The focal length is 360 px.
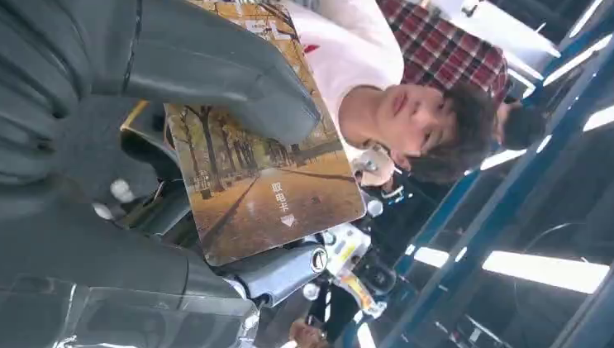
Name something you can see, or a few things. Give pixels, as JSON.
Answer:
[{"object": "card", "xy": [268, 185]}]

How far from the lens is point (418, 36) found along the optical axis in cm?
149.7

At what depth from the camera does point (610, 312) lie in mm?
1654

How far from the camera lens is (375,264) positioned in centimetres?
200.4

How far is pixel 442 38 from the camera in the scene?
1.48 meters

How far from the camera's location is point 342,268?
1.92 meters

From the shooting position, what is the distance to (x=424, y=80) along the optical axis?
58.08 inches

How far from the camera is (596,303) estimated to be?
65.30 inches
